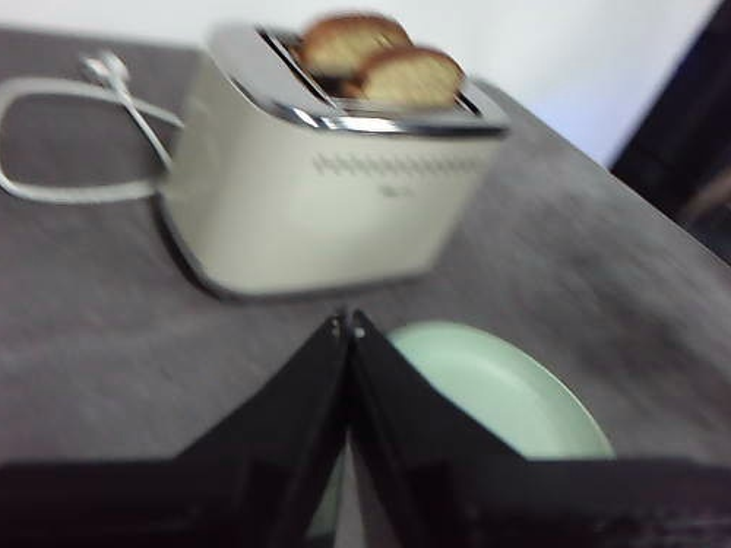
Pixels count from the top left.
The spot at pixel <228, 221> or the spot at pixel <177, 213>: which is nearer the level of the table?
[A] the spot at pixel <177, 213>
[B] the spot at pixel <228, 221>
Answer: A
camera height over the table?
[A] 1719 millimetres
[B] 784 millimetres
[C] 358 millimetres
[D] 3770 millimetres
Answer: C
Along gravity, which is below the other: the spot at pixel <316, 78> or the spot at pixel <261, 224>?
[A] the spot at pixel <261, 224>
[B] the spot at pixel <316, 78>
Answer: A
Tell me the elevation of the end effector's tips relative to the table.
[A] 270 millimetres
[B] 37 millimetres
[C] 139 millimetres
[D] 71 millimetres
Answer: A
